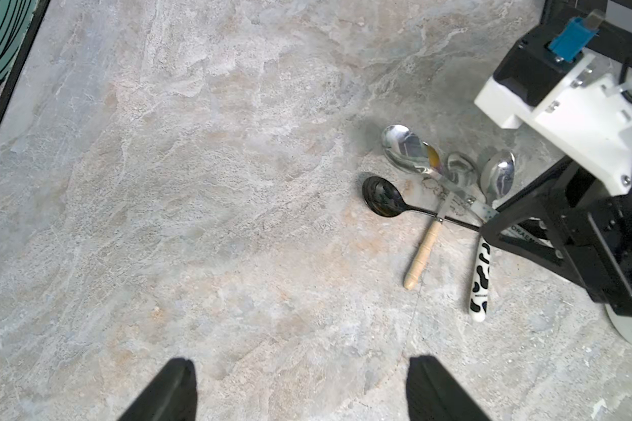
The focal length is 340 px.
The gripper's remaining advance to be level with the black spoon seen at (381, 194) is 0.252 m.
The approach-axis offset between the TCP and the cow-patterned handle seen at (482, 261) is 0.210 m.
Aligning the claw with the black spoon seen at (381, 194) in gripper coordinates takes 0.083 m to the right and 0.088 m down.
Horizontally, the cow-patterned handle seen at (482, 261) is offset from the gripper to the right.
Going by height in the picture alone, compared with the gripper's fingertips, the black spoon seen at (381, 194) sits higher.
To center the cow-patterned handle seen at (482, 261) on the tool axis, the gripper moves 0.182 m to the right and 0.137 m down.
